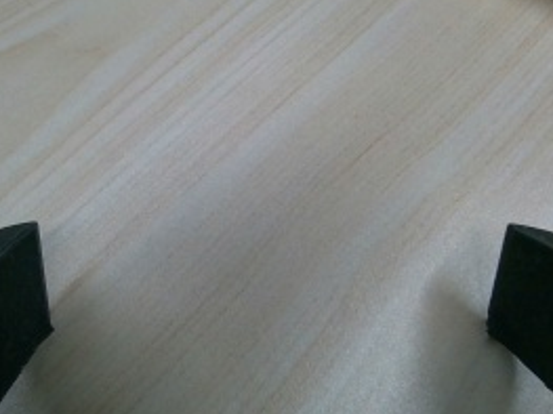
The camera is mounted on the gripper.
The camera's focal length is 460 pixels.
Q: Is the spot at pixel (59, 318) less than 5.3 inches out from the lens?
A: yes
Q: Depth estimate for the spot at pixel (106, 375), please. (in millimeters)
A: Somewhere near 90 millimeters.
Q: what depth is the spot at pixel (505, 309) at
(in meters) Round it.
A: 0.09 meters from the camera.
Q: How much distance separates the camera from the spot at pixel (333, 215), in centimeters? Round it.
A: The spot at pixel (333, 215) sits about 11 centimeters away.
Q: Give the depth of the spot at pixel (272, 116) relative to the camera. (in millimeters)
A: I'd estimate 123 millimeters.
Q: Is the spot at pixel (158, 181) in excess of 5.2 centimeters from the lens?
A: yes
